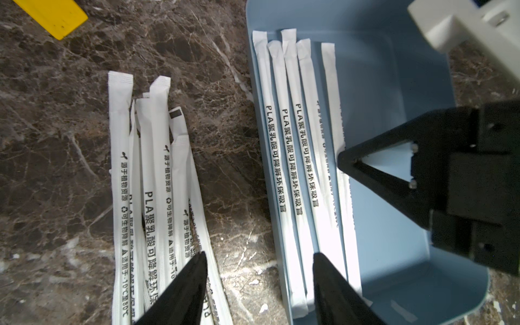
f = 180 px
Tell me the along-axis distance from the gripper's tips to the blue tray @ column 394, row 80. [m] 0.16 m.
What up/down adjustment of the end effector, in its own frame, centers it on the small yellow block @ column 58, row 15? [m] Up by 0.12 m.
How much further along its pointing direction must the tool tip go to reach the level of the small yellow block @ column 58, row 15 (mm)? 106 mm.
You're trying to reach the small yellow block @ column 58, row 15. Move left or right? Left.
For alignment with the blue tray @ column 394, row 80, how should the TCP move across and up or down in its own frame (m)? Right by 0.16 m, up by 0.07 m.
